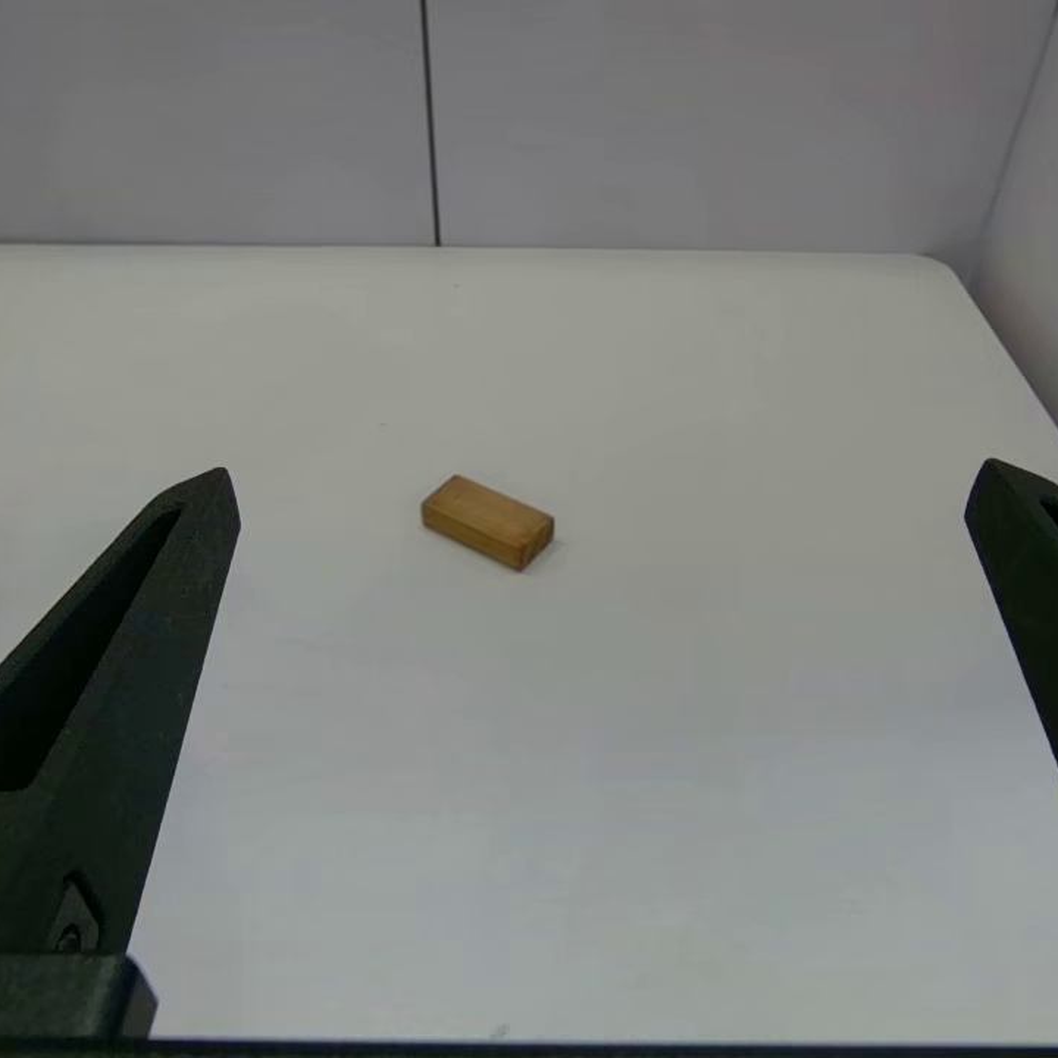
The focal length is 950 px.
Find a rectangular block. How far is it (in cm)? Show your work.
Pixel: (500, 526)
Edges: (429, 496), (544, 547)
Span in the image = sqrt((544 - 429)^2 + (547 - 496)^2) = 126 px
Real span ≈ 6.2 cm
Distance = focal length * real span / span in the image = 950 * 6.2 / 126 = 46.7 cm
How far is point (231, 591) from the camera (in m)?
0.431
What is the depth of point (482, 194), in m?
0.676
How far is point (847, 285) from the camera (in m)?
0.664
